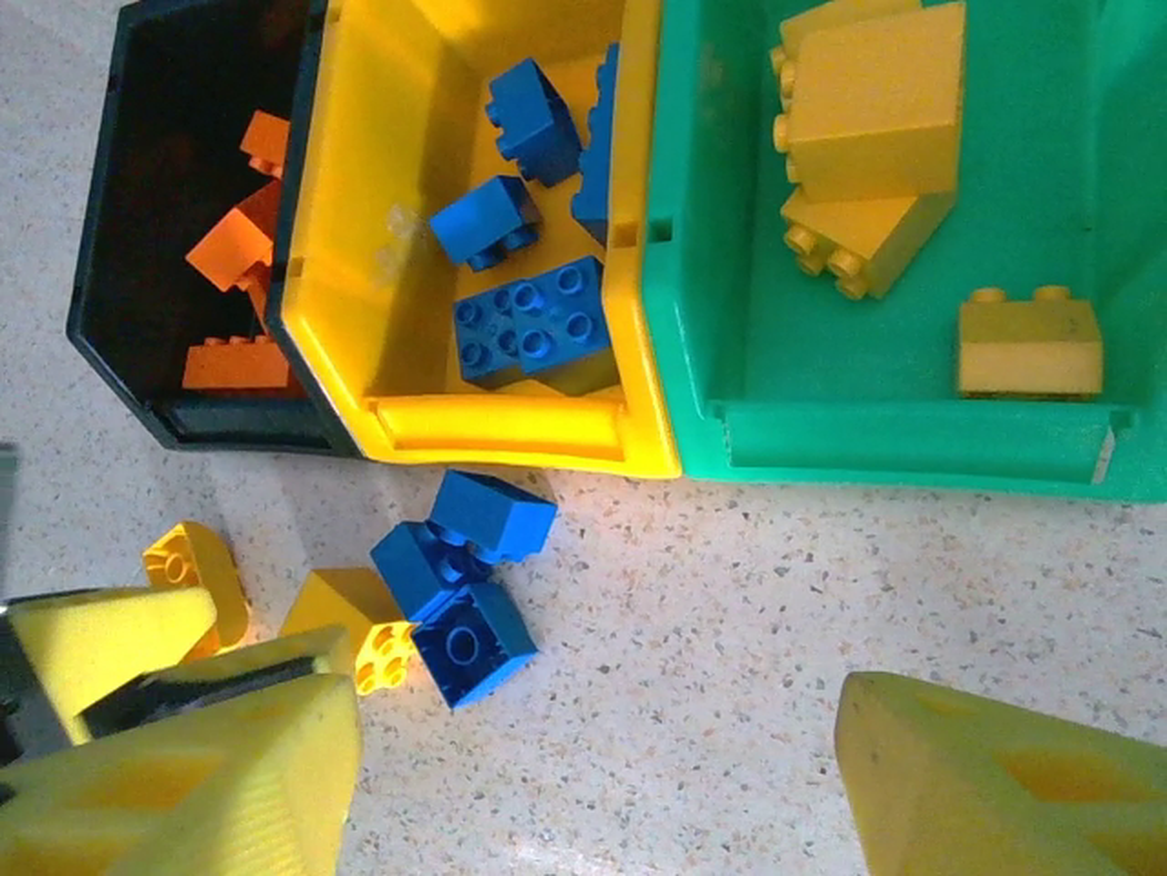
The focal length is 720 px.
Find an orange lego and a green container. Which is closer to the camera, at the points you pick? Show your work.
Orange lego: pixel (265, 141), depth ≈ 31.1 cm
Green container: pixel (795, 382), depth ≈ 23.1 cm
Compare the depths: 23.1 < 31.1
Closer to the camera: green container
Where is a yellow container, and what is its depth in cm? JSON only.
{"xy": [403, 135], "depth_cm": 25.9}
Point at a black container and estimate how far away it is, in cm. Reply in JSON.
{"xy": [196, 64], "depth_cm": 30.7}
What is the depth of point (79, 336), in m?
0.276
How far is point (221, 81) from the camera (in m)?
0.316
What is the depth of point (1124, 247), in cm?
17.7
